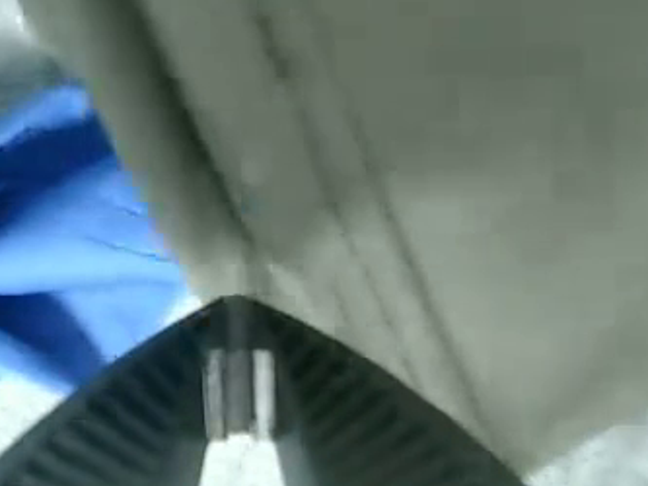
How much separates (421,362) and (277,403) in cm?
4.9

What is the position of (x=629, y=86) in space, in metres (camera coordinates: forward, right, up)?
(0.139, 0.048, 0.025)

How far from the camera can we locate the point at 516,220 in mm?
149

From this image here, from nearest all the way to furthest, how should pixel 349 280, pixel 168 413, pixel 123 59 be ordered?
pixel 168 413 → pixel 123 59 → pixel 349 280

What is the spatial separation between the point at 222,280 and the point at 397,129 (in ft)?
0.124

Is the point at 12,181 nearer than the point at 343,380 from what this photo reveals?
No

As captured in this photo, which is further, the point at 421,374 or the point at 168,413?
the point at 421,374

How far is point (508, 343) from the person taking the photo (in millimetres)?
159

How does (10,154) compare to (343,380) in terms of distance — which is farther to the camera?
(10,154)

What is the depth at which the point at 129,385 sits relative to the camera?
0.359ft

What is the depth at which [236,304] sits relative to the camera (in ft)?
0.425

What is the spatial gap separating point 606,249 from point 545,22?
4.2cm

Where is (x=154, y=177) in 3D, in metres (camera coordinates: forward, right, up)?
(0.135, -0.026, 0.010)

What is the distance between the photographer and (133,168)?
5.29 inches

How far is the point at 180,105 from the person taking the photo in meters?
0.132

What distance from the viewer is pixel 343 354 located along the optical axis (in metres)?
0.116

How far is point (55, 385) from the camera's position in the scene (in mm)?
150

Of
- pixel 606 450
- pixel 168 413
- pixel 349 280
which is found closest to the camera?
pixel 168 413

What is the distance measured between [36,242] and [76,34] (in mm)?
34

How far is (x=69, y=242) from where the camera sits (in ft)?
0.454

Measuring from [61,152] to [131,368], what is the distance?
4.6 cm

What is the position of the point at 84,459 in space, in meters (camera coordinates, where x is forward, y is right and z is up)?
(0.097, -0.026, -0.023)

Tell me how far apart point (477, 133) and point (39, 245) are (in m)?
0.072
